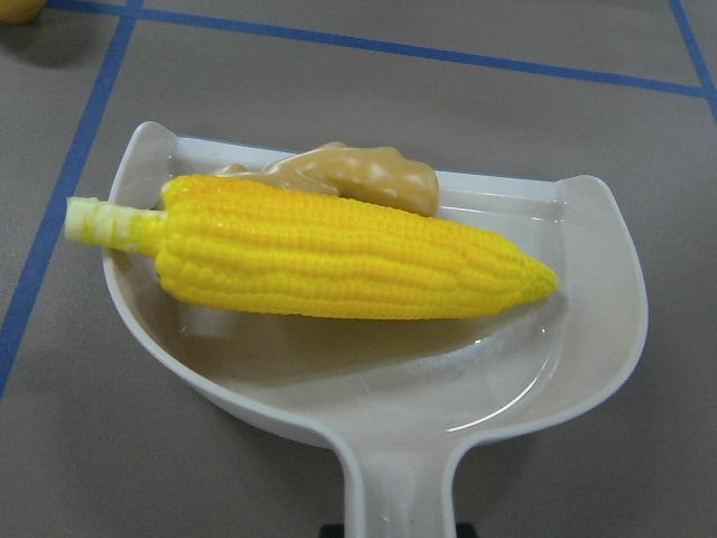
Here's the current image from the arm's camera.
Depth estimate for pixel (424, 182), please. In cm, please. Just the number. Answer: 23.7
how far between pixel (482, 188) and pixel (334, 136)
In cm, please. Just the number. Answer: 8.9
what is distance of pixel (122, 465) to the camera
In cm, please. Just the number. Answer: 20.8
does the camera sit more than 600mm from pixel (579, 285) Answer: no
